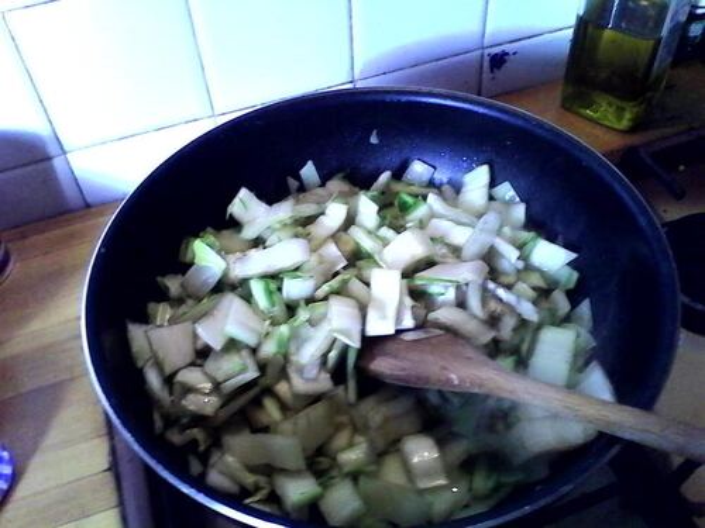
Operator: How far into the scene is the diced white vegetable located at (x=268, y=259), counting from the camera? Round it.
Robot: Somewhere near 55 centimeters.
